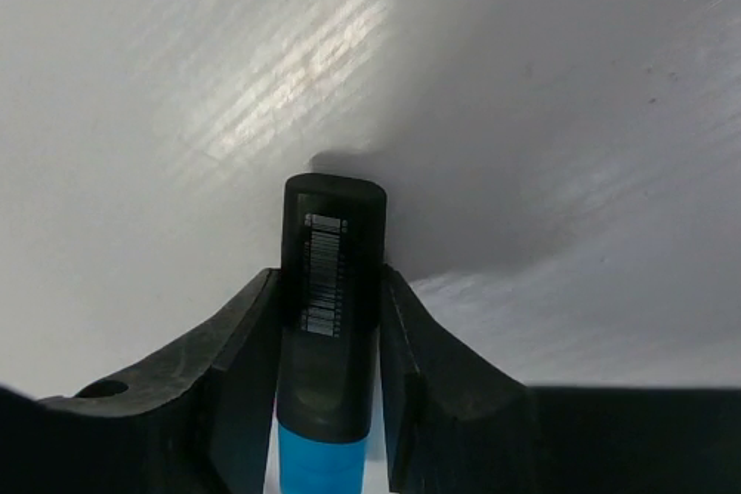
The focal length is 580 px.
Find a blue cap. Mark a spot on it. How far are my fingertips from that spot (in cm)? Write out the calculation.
Where the fingertips would meet: at (330, 285), depth ~ 14.9 cm
Blue cap: at (321, 474), depth ~ 16.0 cm
Forward = object depth - fingertip depth = 16.0 - 14.9 = 1.1 cm
Right of the fingertips ~ -0.3 cm
Down from the fingertips ~ 5.4 cm
Straight-line distance = sqrt(forward**2 + right**2 + down**2) = sqrt(1.1**2 + (-0.3)**2 + 5.4**2) = 5.5 cm
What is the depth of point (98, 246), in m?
0.18
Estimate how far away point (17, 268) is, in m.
0.19
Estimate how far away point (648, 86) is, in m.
0.12
